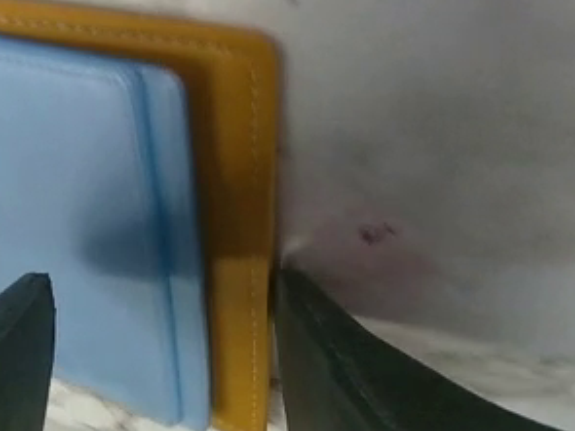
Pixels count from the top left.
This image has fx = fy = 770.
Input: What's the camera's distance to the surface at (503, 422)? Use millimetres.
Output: Maybe 79 millimetres.
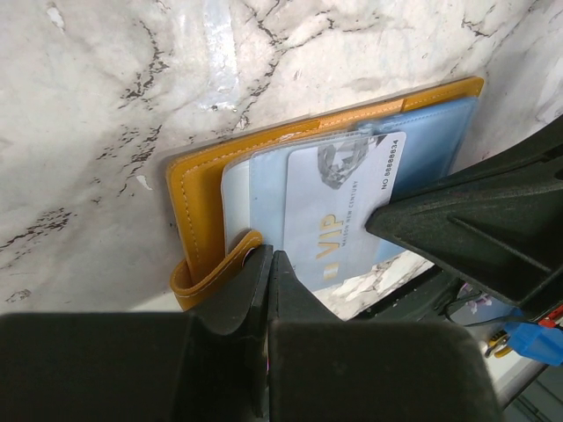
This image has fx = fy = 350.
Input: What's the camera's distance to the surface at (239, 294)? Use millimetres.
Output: Maybe 92 millimetres.
